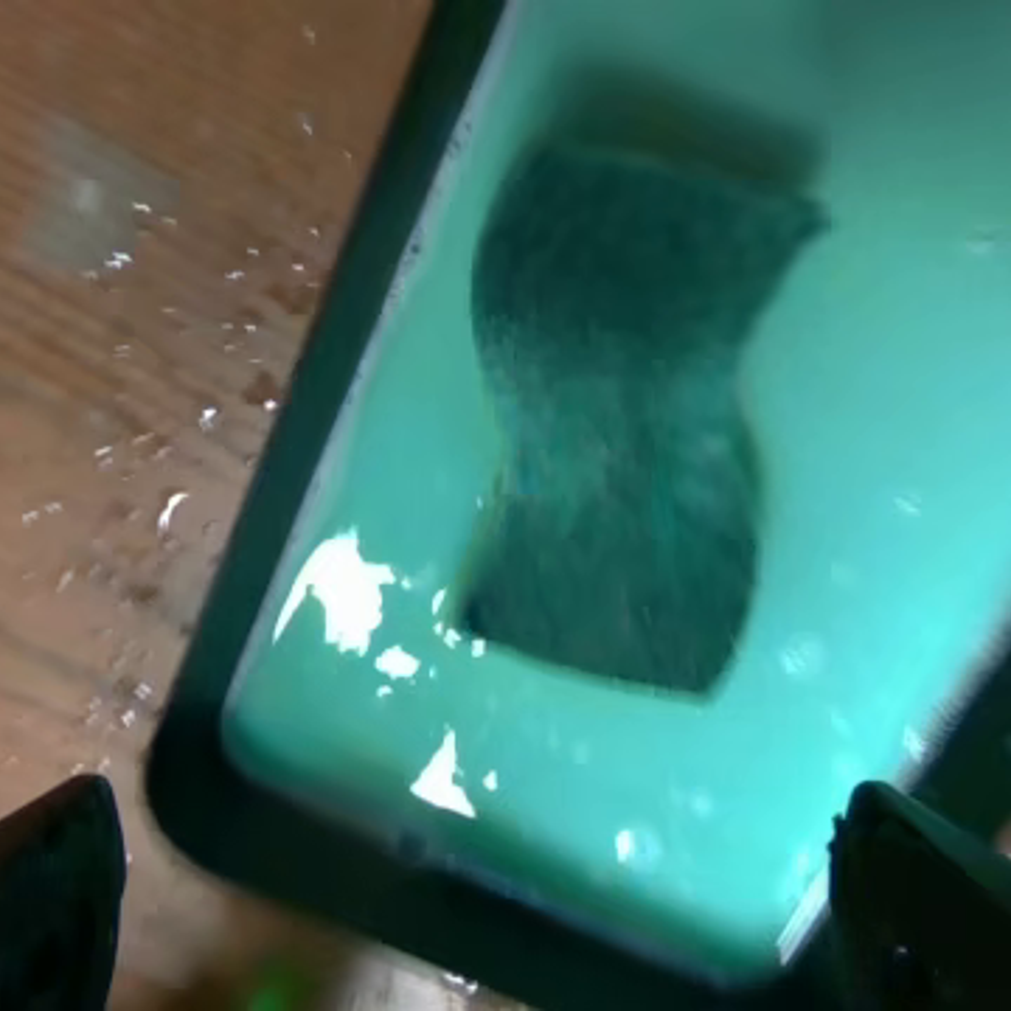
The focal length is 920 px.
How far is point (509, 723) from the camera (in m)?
0.244
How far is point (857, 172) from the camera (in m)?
0.200
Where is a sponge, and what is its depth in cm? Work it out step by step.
Location: (636, 242)
Endpoints: (570, 666), (664, 155)
Apparent span = sqrt((664 - 570)**2 + (666 - 155)**2) = 520 px
True span ~ 11.8 cm
Depth = focal length * true span / apparent span = 920 * 11.8 / 520 = 20.9 cm
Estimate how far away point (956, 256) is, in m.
0.202
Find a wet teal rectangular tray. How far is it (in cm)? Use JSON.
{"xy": [501, 810], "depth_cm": 25.2}
